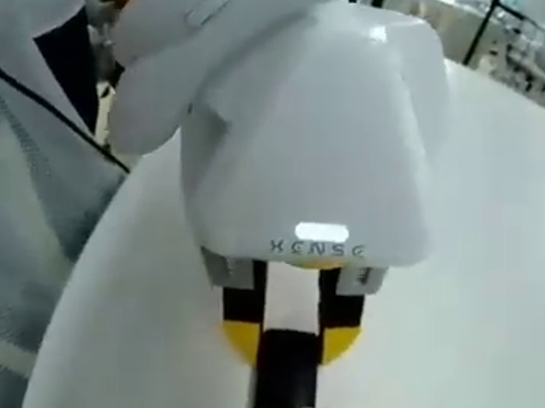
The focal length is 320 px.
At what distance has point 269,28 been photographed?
0.051 m

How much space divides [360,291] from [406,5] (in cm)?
198.4

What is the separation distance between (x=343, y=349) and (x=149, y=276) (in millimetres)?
151

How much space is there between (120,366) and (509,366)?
30.5cm

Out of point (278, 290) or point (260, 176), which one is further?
point (278, 290)

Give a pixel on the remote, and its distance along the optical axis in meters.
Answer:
(284, 379), 0.171 meters

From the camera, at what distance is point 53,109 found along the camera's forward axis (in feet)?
0.680

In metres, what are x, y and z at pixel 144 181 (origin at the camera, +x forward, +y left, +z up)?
(0.290, 0.122, 0.024)

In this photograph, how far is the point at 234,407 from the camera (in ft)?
0.566

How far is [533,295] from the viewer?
232 mm

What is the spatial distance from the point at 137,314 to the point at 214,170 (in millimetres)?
192

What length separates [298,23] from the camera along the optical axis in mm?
51

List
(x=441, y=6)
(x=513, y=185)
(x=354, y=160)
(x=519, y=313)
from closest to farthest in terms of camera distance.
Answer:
1. (x=354, y=160)
2. (x=519, y=313)
3. (x=513, y=185)
4. (x=441, y=6)

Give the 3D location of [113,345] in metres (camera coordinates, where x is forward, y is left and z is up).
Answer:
(0.192, 0.117, -0.094)

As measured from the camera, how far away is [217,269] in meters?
0.148

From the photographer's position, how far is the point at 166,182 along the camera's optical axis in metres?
0.290

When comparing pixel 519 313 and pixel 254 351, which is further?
pixel 519 313

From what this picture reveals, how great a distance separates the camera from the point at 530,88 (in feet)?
6.446
